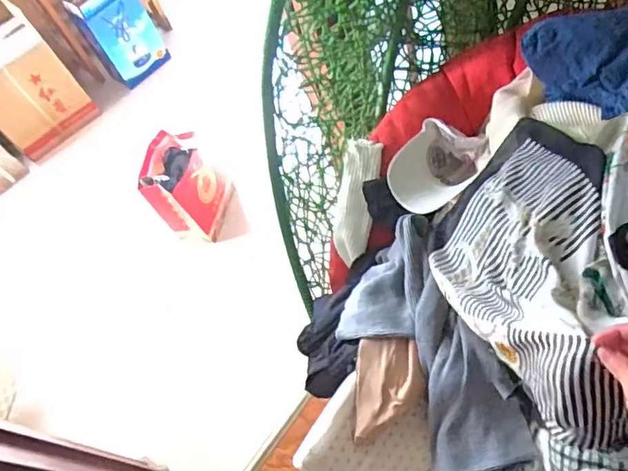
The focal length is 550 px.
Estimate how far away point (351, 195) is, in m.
1.04
